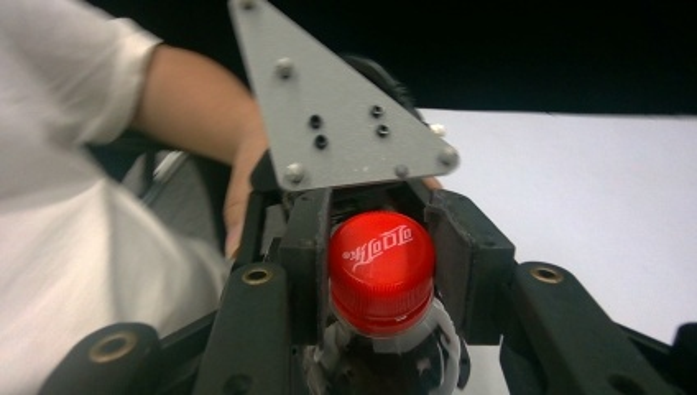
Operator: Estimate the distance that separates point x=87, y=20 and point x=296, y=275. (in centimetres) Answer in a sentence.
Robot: distance from point x=87, y=20 to point x=296, y=275 is roughly 36.3 cm
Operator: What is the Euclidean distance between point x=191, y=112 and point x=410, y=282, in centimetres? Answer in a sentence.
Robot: The vector from point x=191, y=112 to point x=410, y=282 has a length of 30.1 cm.
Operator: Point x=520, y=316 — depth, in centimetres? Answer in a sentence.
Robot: From the viewpoint of this photo, point x=520, y=316 is 6.7 cm away.
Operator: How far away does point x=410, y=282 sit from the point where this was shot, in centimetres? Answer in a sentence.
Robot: The distance between the lens and point x=410, y=282 is 8.6 cm.
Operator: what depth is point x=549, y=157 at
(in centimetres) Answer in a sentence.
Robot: The z-distance from the camera to point x=549, y=157 is 41.0 cm.
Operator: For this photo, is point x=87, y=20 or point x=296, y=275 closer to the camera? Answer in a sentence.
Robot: In the comparison between point x=87, y=20 and point x=296, y=275, the closer to the camera is point x=296, y=275.
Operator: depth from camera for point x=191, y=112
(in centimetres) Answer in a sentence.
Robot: The range from the camera to point x=191, y=112 is 32.4 cm.
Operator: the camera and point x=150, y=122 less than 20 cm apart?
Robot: no
